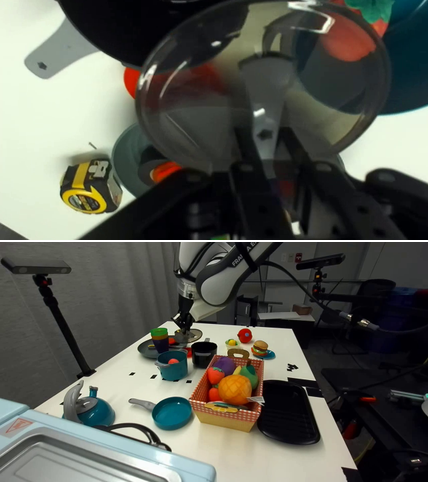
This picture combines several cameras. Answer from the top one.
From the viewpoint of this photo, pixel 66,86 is thirty-nine centimetres away.
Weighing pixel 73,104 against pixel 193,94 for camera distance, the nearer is pixel 193,94.
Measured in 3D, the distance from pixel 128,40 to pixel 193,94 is eleven centimetres.
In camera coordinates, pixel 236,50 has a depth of fifteen centimetres.
